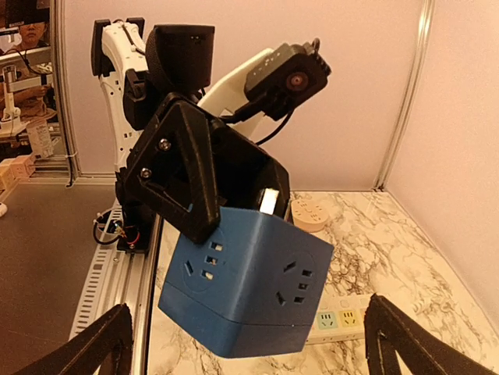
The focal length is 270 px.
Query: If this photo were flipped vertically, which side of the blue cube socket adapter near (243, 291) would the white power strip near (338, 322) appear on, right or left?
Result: Right.
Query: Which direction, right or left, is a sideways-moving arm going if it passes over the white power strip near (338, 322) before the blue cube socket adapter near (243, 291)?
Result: Left.
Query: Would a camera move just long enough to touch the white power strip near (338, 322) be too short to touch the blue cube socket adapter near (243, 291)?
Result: No.
